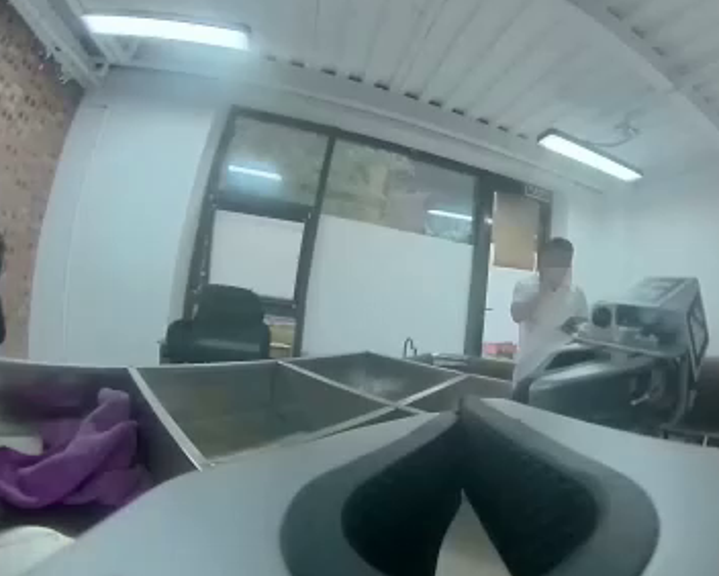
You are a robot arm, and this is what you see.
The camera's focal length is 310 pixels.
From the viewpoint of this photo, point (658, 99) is 1.33 m away.
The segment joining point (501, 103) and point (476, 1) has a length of 1.04 m.
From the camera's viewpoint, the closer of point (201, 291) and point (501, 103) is point (201, 291).
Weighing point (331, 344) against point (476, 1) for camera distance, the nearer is point (476, 1).
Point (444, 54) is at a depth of 1.76 m.
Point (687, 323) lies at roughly 0.13 m from the camera.
